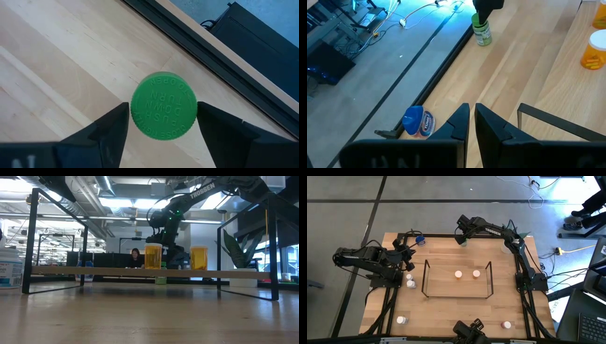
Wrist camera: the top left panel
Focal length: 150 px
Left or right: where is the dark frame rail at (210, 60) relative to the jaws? right
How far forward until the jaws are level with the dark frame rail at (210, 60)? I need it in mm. 74
